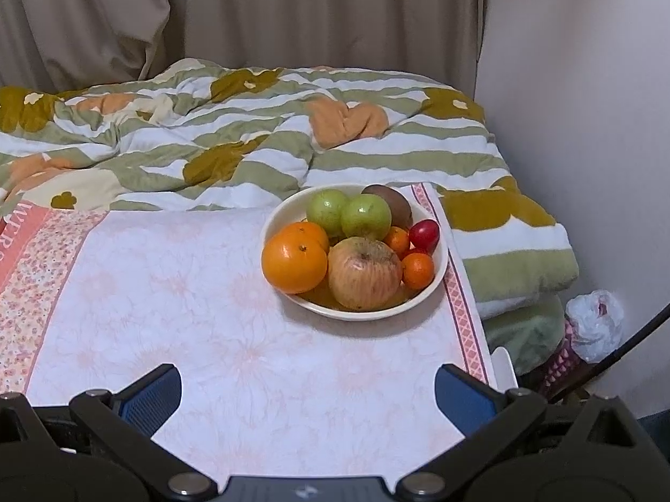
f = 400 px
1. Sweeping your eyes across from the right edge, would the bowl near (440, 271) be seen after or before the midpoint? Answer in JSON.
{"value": "before"}
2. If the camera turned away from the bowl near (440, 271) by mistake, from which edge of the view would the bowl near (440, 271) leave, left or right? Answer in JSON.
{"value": "right"}
